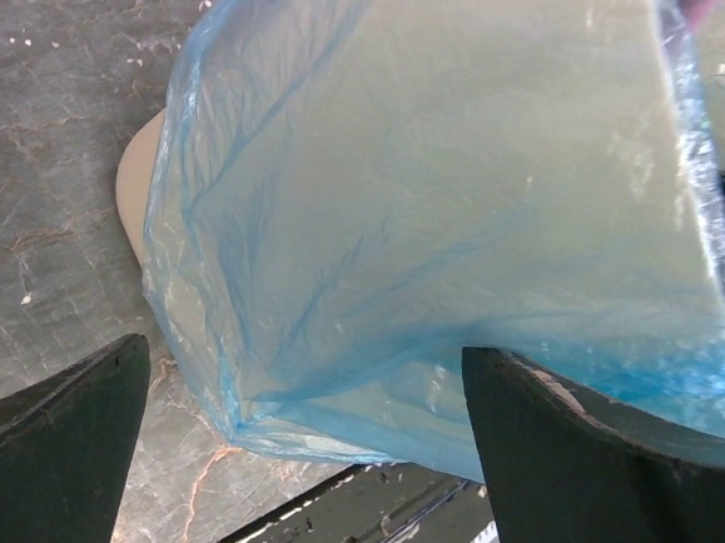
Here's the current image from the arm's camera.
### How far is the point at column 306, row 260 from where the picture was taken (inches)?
approx. 6.1 in

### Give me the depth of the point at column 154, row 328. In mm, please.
approx. 294 mm

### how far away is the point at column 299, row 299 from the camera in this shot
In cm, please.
approx. 15.9 cm

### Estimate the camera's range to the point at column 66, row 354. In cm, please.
approx. 25.4 cm

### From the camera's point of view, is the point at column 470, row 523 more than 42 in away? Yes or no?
no

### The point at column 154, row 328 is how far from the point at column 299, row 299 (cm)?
approx. 16.8 cm

